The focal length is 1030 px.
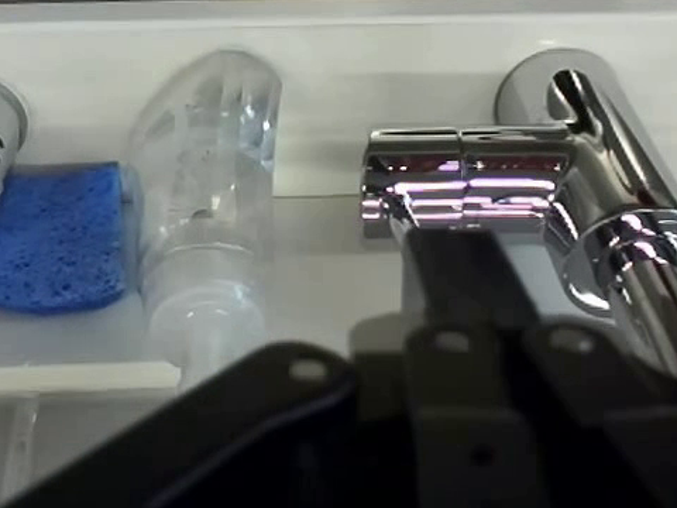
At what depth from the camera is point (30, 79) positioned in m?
0.420

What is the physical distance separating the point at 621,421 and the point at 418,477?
2.4cm

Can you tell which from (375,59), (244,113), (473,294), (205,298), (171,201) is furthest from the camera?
(375,59)

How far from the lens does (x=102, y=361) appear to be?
0.389m

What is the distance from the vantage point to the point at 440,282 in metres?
0.148

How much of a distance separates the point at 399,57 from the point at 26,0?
16.1 centimetres

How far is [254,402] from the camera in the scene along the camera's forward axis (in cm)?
11.4

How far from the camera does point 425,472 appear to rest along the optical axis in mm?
98

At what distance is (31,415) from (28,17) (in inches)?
6.23

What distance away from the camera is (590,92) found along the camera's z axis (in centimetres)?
41.8

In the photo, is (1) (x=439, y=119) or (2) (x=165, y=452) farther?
(1) (x=439, y=119)

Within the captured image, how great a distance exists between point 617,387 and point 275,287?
31.4cm

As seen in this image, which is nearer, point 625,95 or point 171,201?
point 171,201

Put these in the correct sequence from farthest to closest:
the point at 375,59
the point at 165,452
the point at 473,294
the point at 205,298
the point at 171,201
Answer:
1. the point at 375,59
2. the point at 171,201
3. the point at 205,298
4. the point at 473,294
5. the point at 165,452

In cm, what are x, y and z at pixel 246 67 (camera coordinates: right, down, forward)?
(-3.8, -7.7, 41.9)

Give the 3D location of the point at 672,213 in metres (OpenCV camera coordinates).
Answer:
(0.113, -0.014, 0.360)

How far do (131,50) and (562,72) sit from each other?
0.179 m

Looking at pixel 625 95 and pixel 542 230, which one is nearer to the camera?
pixel 542 230

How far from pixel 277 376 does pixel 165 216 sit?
255mm

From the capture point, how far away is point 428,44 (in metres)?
0.431

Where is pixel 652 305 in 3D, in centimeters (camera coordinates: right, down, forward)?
(10.1, 1.6, 34.4)

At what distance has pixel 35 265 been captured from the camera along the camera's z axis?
39.4 centimetres

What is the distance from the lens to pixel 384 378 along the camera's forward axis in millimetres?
130
